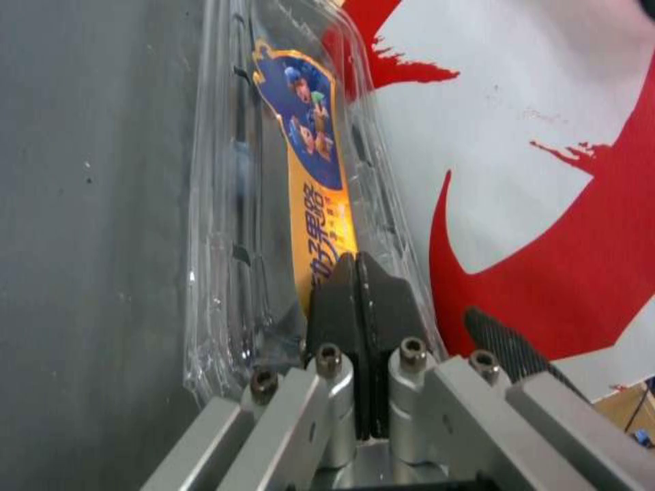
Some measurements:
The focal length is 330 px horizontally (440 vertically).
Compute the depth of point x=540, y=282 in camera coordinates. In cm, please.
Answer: roughly 18.6 cm
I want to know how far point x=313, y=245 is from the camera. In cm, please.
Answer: roughly 14.9 cm
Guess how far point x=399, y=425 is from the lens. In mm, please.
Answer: roughly 98 mm
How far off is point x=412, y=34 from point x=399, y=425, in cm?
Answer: roughly 21.3 cm
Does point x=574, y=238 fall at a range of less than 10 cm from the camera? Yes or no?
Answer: no
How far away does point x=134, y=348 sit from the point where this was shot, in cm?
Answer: roughly 9.1 cm
